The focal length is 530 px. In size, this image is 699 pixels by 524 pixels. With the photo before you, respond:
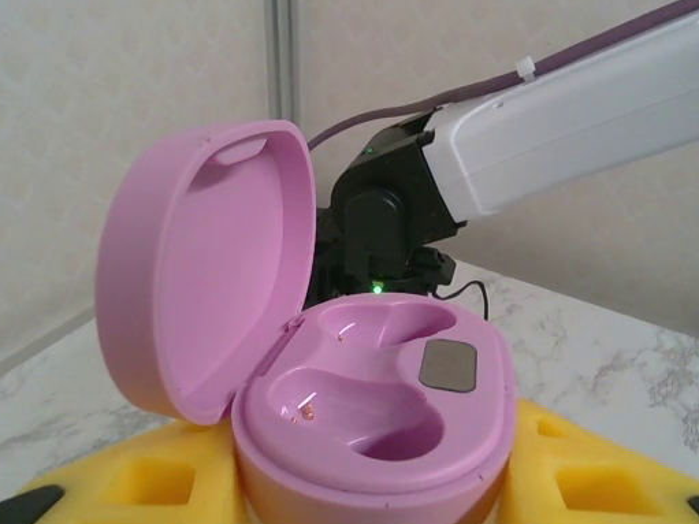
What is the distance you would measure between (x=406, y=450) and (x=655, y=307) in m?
0.728

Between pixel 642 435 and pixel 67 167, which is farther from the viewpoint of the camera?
pixel 67 167

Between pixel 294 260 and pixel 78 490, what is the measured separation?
2.30 inches

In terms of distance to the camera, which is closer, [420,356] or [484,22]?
[420,356]

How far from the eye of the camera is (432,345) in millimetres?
87

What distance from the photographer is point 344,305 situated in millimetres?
102

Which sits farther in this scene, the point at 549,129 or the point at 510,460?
the point at 549,129

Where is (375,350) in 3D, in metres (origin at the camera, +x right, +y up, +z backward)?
(0.004, -0.015, -0.088)

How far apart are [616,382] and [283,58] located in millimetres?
610

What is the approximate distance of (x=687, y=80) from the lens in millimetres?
227

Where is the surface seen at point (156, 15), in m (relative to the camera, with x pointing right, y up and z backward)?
(-0.211, 0.269, -0.592)

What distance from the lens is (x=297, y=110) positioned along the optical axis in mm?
828

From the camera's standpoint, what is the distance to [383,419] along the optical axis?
7.5cm

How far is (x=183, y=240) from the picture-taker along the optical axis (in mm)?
76

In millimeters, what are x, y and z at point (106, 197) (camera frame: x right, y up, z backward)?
(-274, 72, -610)

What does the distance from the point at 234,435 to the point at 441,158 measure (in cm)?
22.6

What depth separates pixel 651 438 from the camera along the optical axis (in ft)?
1.579

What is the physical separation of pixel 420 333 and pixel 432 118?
0.715 ft

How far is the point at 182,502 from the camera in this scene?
0.068m

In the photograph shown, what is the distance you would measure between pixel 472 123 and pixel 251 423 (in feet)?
0.750

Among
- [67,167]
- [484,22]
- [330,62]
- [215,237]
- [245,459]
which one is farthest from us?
[330,62]

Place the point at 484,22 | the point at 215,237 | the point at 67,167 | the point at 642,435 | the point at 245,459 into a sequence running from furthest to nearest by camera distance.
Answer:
the point at 484,22, the point at 67,167, the point at 642,435, the point at 215,237, the point at 245,459

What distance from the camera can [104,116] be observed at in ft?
1.886
